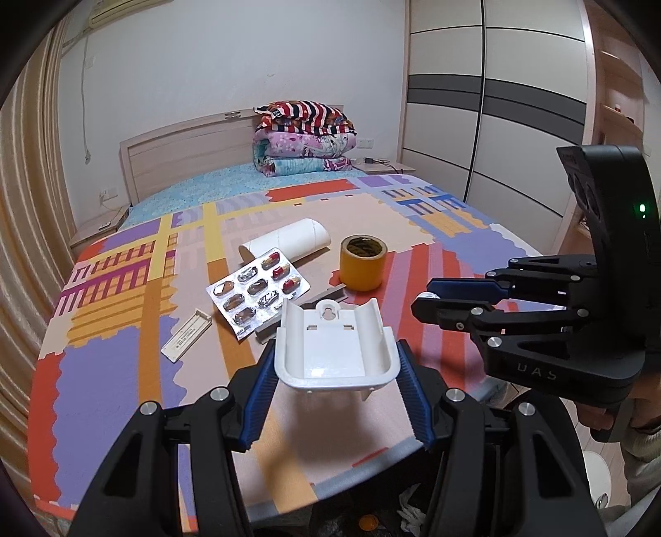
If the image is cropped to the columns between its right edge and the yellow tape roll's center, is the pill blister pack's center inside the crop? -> no
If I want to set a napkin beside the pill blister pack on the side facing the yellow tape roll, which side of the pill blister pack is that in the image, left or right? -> right
